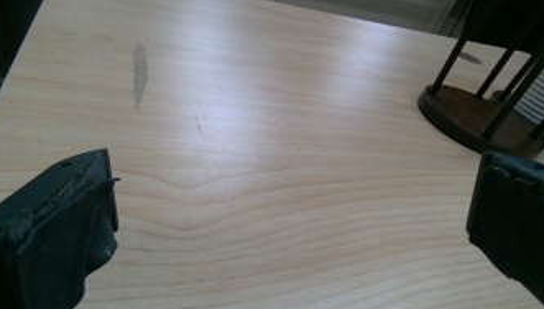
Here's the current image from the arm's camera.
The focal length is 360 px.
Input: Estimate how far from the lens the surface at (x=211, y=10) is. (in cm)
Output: 38.6
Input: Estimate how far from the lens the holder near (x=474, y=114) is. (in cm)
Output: 32.7
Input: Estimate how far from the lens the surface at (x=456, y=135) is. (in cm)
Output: 30.0
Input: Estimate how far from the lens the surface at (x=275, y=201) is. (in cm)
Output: 18.4
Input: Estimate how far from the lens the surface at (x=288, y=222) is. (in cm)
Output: 17.4
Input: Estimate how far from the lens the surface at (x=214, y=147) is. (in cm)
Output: 20.4
